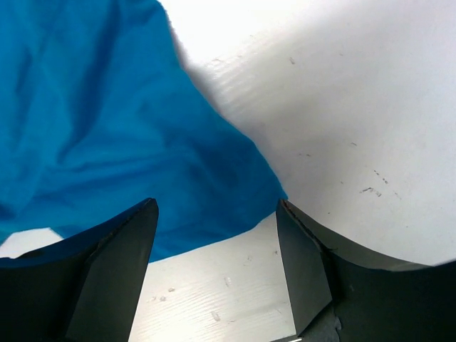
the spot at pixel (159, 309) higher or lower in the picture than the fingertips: lower
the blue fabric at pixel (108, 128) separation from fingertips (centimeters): 8.9
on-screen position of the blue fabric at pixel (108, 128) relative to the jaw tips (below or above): above
